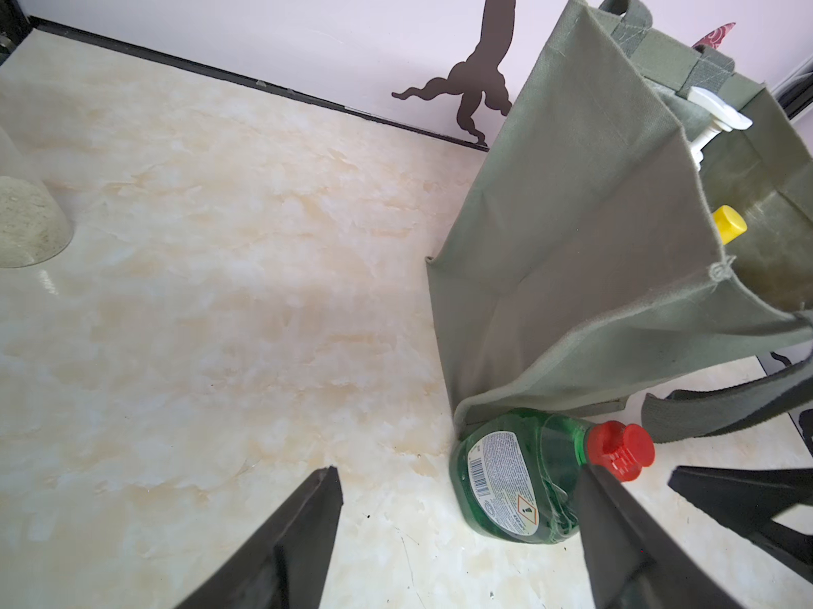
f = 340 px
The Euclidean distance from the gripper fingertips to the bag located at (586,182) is 199 mm.
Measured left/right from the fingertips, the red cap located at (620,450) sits 87 mm right.
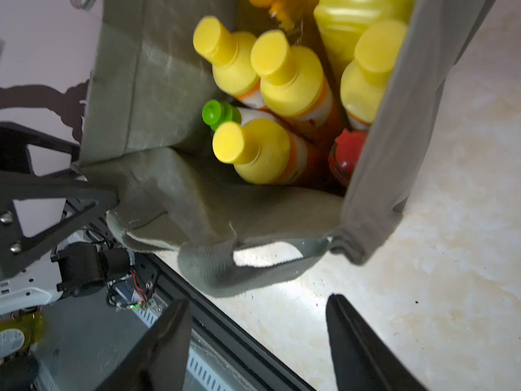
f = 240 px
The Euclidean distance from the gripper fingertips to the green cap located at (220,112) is 156 mm.
